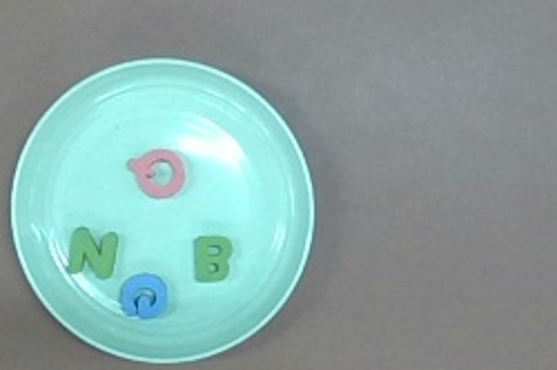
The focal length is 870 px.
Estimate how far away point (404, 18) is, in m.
0.570
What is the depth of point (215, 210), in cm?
58.5
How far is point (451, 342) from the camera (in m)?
0.602
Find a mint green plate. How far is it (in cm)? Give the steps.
Location: (52, 163)
Edge pixels: (54, 103), (270, 319)
Apparent size = sqrt((270 - 54)^2 + (319 - 103)^2) = 305 px
Physical size: about 19.9 cm
Depth = focal length * physical size / apparent size = 870 * 19.9 / 305 = 56.8 cm
